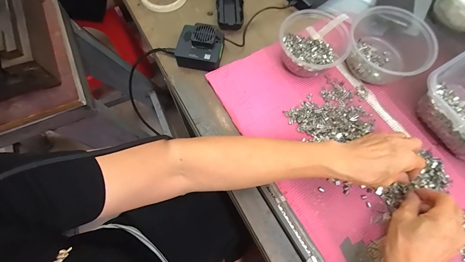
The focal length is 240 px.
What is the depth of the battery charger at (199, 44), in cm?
43.6
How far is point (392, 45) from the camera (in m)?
0.396
